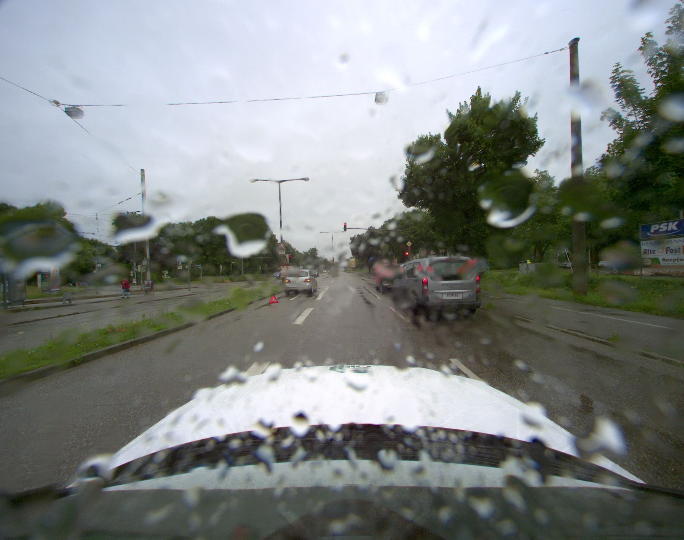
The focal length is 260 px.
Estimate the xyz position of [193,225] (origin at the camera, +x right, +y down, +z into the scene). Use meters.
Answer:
(-39.95, -11.05, 66.51)

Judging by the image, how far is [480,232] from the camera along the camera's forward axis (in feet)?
52.4

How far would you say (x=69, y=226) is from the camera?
53.4 meters

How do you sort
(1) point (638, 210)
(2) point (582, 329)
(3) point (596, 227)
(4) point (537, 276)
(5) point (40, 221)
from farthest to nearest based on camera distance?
1. (5) point (40, 221)
2. (4) point (537, 276)
3. (3) point (596, 227)
4. (1) point (638, 210)
5. (2) point (582, 329)

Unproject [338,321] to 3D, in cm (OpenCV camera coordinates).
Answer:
(-22, 150, 735)

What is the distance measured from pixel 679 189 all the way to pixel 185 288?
123 ft

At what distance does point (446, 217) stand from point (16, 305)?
25.3 metres

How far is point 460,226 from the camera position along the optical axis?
16948 mm

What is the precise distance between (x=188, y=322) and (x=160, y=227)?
287 feet

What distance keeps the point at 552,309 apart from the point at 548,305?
1.02 meters

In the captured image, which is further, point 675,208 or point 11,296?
point 11,296

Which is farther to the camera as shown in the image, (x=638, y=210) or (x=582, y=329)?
(x=638, y=210)

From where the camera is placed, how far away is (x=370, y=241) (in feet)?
205

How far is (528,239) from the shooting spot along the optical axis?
62366 mm

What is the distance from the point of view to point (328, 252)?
57.5 metres

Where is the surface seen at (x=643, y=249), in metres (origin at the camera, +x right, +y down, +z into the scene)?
(16.74, -1.08, 14.44)

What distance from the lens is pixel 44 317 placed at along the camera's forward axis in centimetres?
1157

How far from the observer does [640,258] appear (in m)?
14.6

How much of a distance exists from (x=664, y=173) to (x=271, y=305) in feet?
42.6

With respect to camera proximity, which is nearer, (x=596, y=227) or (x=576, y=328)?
(x=576, y=328)

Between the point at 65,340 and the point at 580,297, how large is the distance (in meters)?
15.0

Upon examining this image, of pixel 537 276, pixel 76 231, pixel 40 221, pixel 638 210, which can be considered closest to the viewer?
pixel 638 210

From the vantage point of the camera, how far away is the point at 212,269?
220 feet
